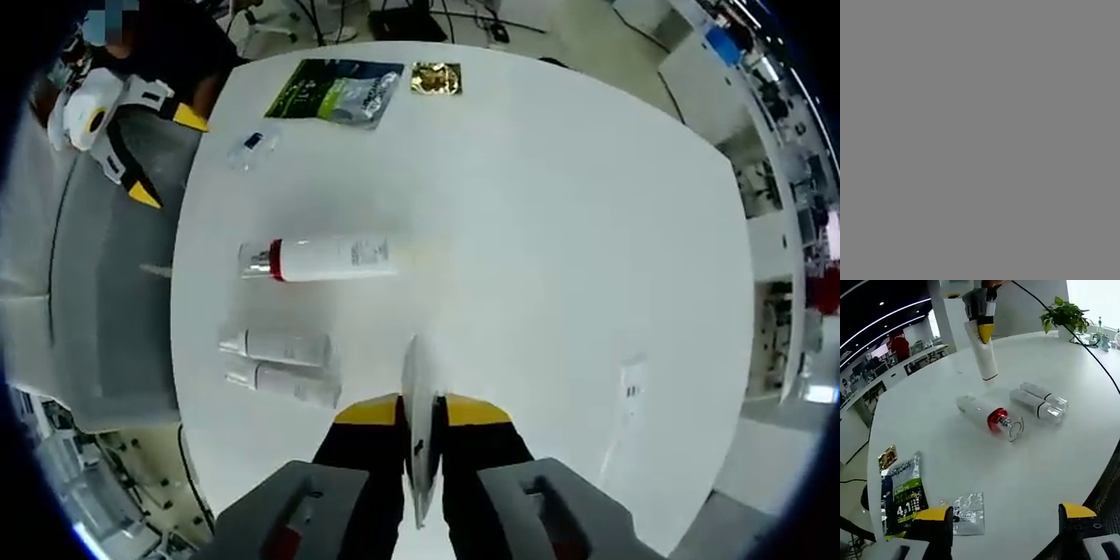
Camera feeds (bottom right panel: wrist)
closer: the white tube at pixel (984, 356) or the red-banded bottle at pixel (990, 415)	the red-banded bottle
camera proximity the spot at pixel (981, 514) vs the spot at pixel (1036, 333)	the spot at pixel (981, 514)
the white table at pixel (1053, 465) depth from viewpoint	18cm
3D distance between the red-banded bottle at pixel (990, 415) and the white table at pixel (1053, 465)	13cm
